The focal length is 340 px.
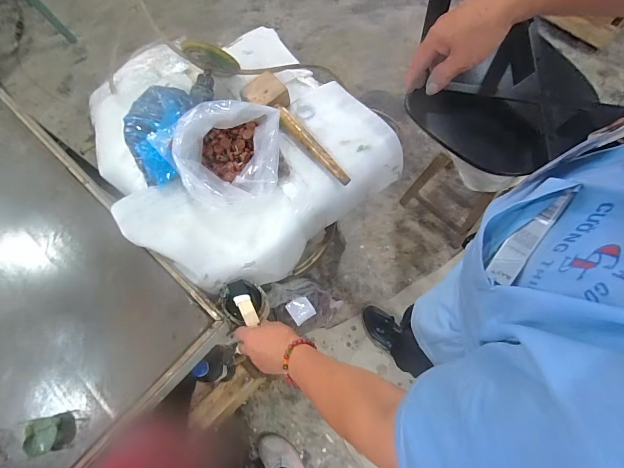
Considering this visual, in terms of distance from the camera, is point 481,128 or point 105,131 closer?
point 105,131

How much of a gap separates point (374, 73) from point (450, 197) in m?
0.694

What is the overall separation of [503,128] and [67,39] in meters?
2.013

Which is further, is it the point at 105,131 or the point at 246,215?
the point at 105,131

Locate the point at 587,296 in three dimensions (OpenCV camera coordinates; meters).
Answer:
(0.138, 0.031, 0.173)

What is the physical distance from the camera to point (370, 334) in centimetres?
120.0

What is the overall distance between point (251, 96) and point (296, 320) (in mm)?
693

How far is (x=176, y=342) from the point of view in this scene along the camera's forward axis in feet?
1.881

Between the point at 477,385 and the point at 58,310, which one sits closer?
the point at 477,385

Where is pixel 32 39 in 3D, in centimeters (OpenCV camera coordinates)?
(-137.9, -95.4, 170.7)

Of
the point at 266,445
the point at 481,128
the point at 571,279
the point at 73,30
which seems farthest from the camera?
the point at 73,30

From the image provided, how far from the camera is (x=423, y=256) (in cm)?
134.2

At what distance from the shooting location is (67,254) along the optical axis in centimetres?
65.0

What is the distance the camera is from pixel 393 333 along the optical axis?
3.861 feet

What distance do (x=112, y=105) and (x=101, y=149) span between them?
0.123 m

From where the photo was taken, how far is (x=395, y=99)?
1.548 m

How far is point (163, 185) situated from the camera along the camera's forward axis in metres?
0.631

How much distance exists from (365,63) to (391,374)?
1383 mm

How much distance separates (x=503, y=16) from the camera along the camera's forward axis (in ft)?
1.214

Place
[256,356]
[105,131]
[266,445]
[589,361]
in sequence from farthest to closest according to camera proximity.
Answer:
[266,445]
[105,131]
[256,356]
[589,361]

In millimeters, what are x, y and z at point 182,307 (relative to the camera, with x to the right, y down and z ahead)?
(-231, 131, 596)

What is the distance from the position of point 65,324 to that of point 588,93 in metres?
1.197

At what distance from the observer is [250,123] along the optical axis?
25.57 inches
